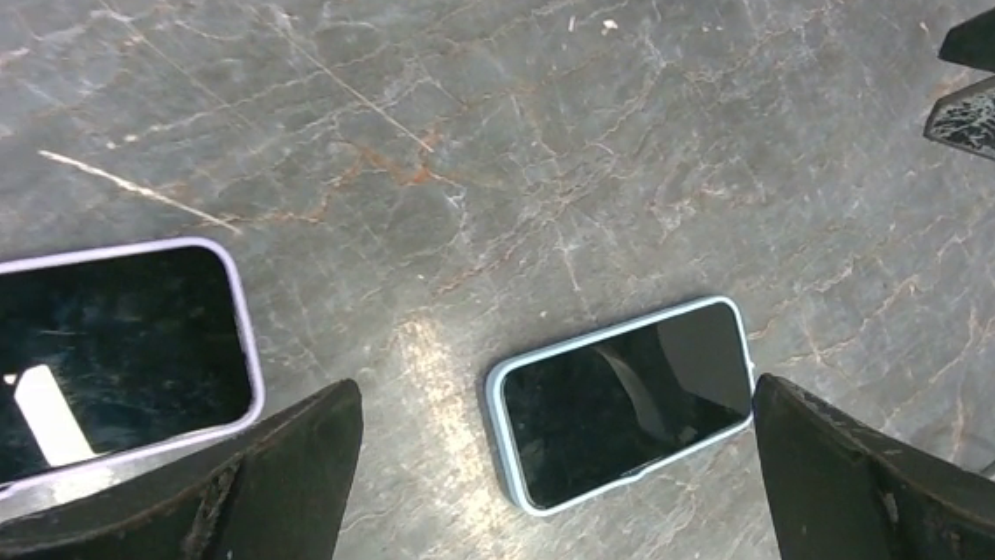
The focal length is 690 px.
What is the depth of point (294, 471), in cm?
11.3
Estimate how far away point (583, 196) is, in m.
0.347
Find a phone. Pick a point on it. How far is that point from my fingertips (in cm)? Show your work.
Where the fingertips would meet: pixel (557, 397), depth ≈ 14.9 cm
Phone: pixel (591, 412), depth ≈ 33.4 cm
Ahead = object depth - fingertip depth = 33.4 - 14.9 = 18.5 cm
Right of the fingertips ≈ 1.5 cm
Down from the fingertips ≈ 3.0 cm
Straight-line distance = sqrt(ahead^2 + right^2 + down^2) = sqrt(18.5^2 + 1.5^2 + 3.0^2) = 18.8 cm
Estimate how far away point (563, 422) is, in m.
0.326
